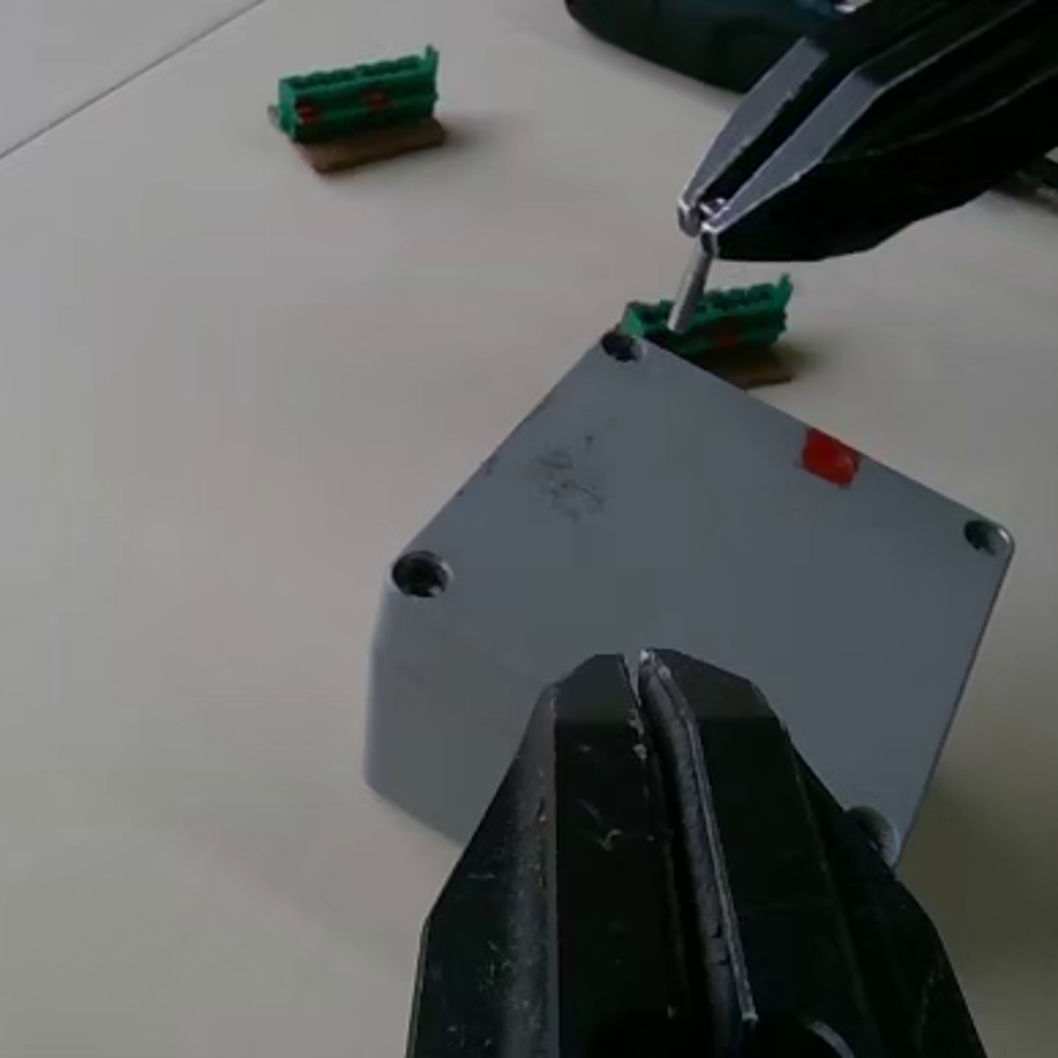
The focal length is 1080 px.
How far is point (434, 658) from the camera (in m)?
0.149
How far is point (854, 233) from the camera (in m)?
0.158
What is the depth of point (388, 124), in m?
0.295
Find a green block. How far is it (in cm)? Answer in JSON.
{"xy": [380, 94], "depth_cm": 28.8}
